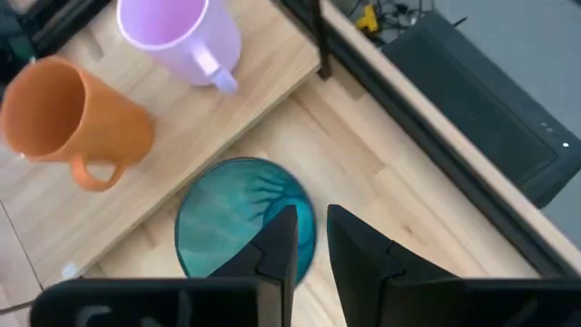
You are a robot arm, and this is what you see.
Name the horizontal side of the gripper, as seen in the picture, where the handle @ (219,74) is. Answer: Left
Imagine someone sliding the handle over to the orange mug. Right or left, in the image? Answer: Left
Relative to where the handle is in the frame, is the orange mug up or down? Answer: Down
So if the arm pushes the gripper 84 mm forward, do the fingertips end up past the handle or not? Yes or no? Answer: No
